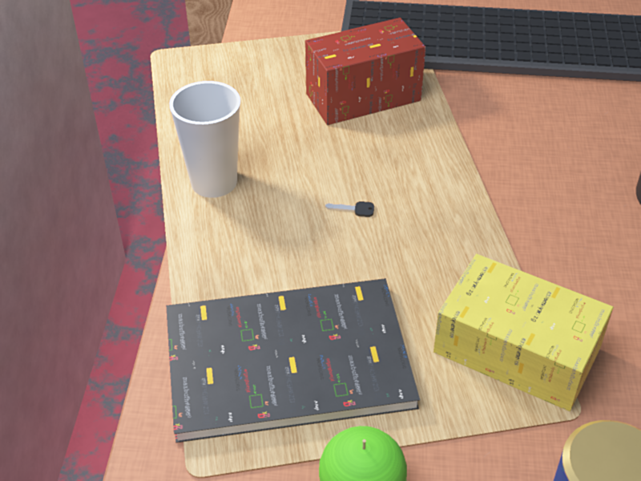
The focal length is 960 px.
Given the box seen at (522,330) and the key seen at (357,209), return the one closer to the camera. the box
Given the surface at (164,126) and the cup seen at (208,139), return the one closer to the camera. the cup seen at (208,139)
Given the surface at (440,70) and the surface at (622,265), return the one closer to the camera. the surface at (622,265)
